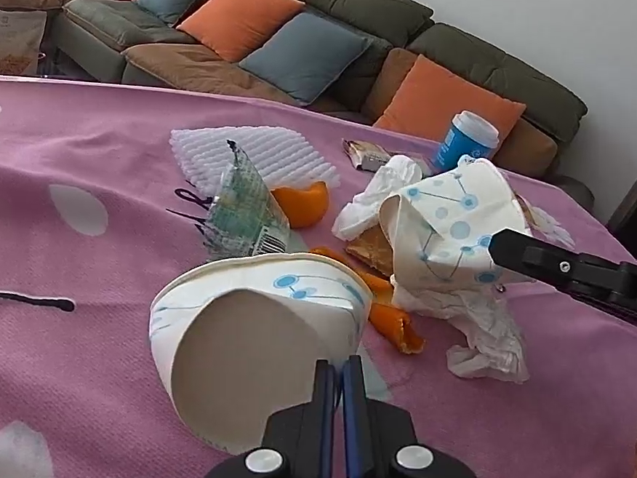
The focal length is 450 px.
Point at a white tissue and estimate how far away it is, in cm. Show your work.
Position in the image: (358, 216)
Edge pixels: (336, 236), (413, 161)
Apparent span = sqrt((413 - 336)^2 + (236 - 161)^2) = 107 px
True span ≈ 6.7 cm
Distance = focal length * true span / apparent span = 450 * 6.7 / 107 = 28.2 cm
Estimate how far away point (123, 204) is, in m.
0.23
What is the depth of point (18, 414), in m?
0.12
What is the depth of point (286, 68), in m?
1.56
